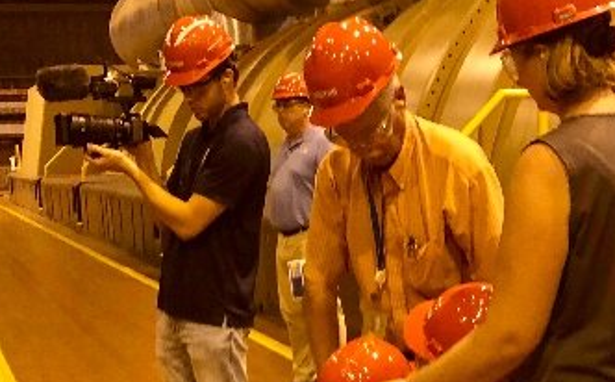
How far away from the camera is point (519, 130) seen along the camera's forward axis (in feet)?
20.3

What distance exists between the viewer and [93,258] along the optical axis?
13398 mm

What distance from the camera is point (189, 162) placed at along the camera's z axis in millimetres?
3784

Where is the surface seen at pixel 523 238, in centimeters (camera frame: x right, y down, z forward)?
(37, 8, 178)

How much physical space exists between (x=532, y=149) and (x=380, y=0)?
29.1 ft

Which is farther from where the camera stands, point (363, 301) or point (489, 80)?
point (489, 80)

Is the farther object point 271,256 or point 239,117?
point 271,256

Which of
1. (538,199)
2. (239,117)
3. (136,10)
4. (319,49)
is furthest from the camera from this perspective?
(136,10)

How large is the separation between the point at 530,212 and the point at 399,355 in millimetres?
815

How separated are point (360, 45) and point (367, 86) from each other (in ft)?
0.32

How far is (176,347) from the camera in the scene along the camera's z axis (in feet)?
12.6

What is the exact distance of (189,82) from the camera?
3.58 meters

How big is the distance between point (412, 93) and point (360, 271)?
5.03 metres

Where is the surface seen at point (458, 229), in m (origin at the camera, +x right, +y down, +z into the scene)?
(0.38, 0.10, 2.64)

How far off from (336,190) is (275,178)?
135 inches

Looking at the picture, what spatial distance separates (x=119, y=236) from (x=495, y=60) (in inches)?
307

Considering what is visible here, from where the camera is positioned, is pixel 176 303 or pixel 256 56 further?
pixel 256 56

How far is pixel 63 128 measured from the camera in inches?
160

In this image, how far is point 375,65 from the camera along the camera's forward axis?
2533mm

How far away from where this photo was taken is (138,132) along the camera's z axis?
4.00m

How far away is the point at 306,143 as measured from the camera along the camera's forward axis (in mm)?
6254

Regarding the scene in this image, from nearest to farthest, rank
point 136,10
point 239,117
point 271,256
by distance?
point 239,117, point 271,256, point 136,10

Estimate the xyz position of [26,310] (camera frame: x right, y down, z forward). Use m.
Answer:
(-2.65, 1.13, 9.99)
